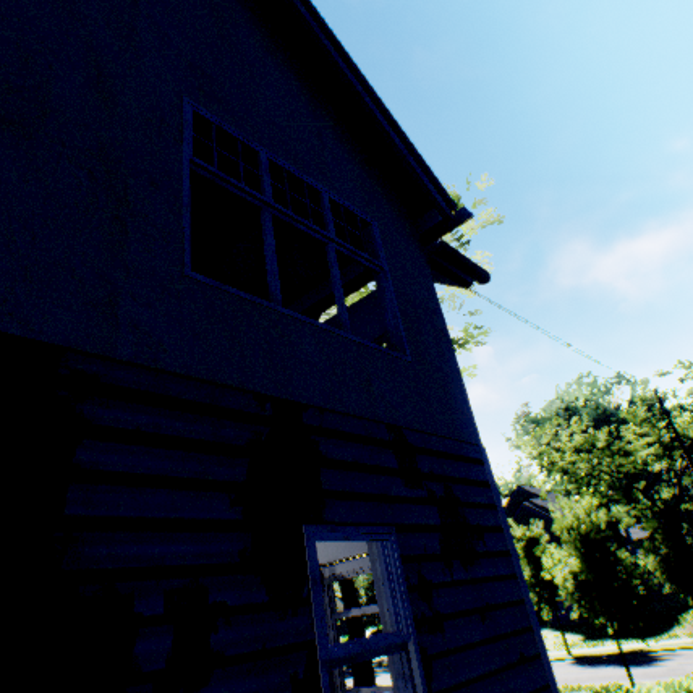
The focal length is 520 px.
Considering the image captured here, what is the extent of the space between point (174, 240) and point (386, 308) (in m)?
2.90

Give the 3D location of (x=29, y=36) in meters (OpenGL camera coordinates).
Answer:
(-2.30, 2.25, -3.57)

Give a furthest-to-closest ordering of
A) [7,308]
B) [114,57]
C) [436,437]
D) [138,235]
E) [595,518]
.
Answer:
1. [595,518]
2. [436,437]
3. [114,57]
4. [138,235]
5. [7,308]

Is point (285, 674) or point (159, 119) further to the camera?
point (159, 119)

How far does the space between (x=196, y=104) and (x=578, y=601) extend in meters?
20.6

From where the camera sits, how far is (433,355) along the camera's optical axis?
248 inches

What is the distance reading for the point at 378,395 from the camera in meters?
5.01

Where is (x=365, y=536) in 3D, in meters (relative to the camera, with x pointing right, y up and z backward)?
(0.14, -1.44, -4.04)

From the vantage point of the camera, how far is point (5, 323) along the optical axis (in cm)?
265

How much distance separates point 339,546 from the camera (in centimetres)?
850

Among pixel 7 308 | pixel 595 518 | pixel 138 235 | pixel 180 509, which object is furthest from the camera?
pixel 595 518

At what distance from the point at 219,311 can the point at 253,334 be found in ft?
1.09

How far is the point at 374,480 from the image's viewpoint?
14.5 feet

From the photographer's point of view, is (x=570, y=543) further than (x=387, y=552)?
Yes

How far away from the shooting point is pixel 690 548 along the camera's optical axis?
2702cm

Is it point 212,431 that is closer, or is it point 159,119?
point 212,431

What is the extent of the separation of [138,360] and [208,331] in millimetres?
638

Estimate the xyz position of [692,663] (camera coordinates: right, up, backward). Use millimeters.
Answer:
(13859, -12659, -22024)

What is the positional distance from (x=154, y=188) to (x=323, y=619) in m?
3.28

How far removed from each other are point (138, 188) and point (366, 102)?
425 centimetres

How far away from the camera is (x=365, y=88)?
23.0 ft

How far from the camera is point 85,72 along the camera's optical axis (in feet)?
12.6

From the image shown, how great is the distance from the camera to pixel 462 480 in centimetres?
554
